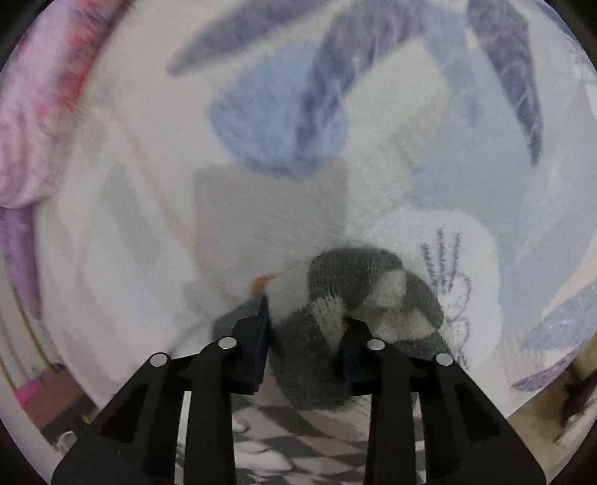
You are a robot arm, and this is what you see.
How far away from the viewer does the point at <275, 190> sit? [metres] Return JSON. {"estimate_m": 0.121}
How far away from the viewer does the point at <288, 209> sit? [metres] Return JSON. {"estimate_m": 0.123}
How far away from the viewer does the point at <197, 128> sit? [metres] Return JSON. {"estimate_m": 0.118}
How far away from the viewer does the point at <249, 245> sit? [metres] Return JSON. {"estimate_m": 0.125}
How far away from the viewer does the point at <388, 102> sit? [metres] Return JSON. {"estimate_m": 0.102}
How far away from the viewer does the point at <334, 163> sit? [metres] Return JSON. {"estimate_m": 0.115}
